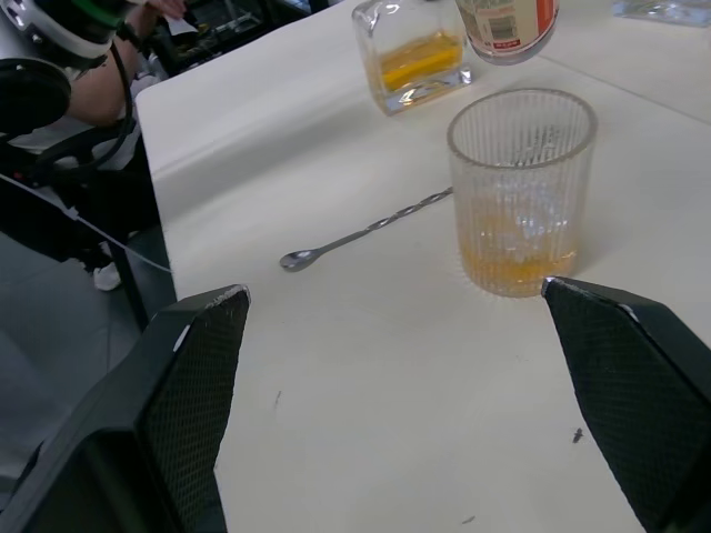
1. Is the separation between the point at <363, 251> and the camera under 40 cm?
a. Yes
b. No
a.
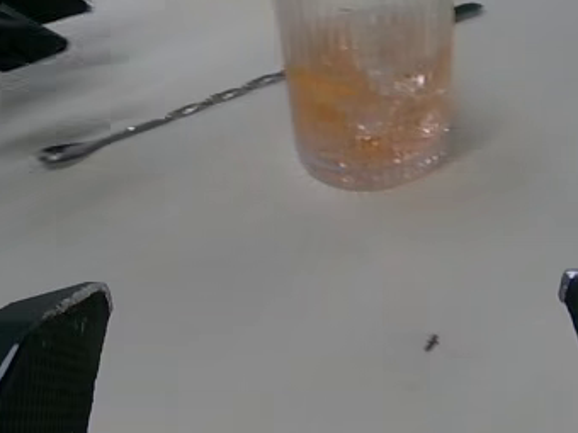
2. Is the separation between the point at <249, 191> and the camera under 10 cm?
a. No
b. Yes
a.
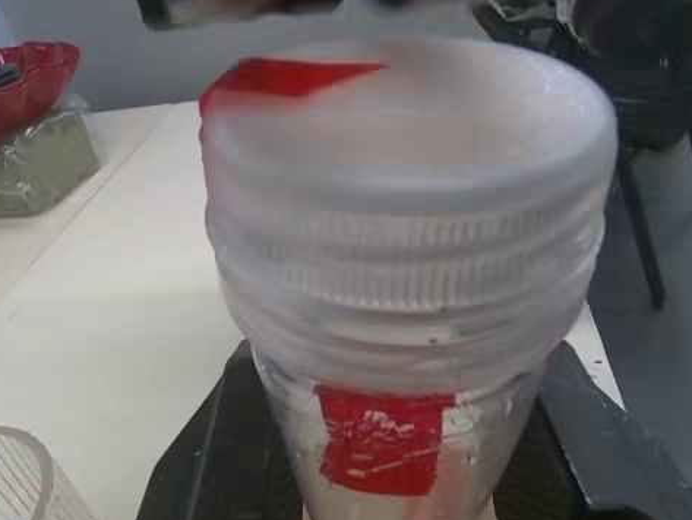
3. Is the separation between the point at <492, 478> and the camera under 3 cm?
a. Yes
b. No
b.
